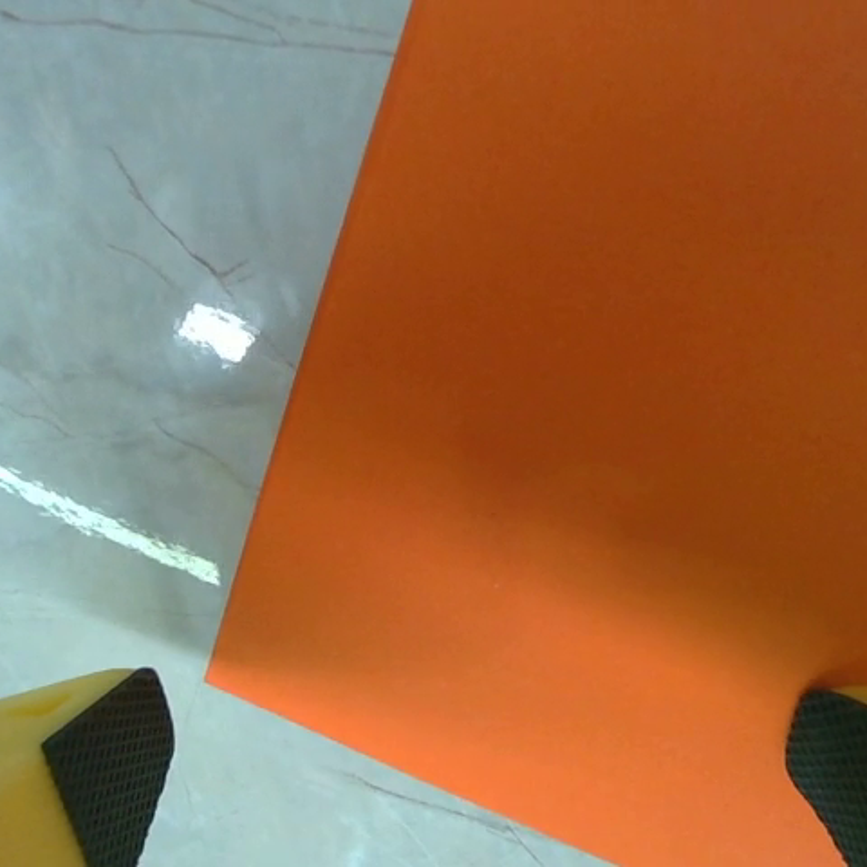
[request] What two moves in the plane at right angles to the fingers would put the TCP in line with the orange sheet at (678, 423)?
[reply] Right: 0.017 m; up: 0.044 m.
